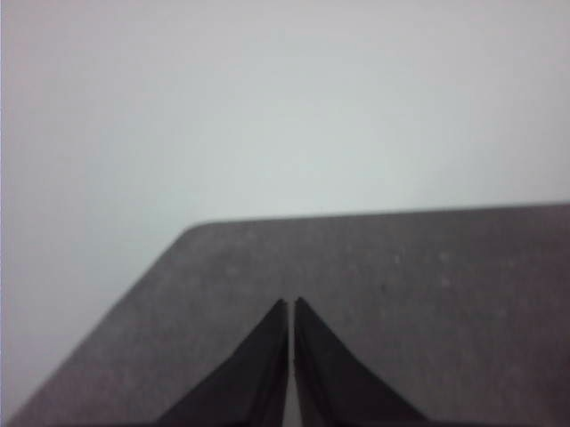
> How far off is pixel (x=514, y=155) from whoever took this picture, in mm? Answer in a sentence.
The range from the camera to pixel (x=514, y=155) is 693 millimeters.
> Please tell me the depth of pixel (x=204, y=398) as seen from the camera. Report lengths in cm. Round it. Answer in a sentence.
The camera sees pixel (x=204, y=398) at a depth of 7 centimeters.
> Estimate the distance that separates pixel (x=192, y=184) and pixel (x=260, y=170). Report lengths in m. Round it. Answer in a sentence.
The Euclidean distance from pixel (x=192, y=184) to pixel (x=260, y=170) measures 0.13 meters.
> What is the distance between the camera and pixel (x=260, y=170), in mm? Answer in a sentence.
Along the camera's viewing axis, pixel (x=260, y=170) is 731 millimeters out.
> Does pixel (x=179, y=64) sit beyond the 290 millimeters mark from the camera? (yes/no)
Yes.
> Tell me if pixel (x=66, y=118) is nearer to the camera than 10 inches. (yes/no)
No.
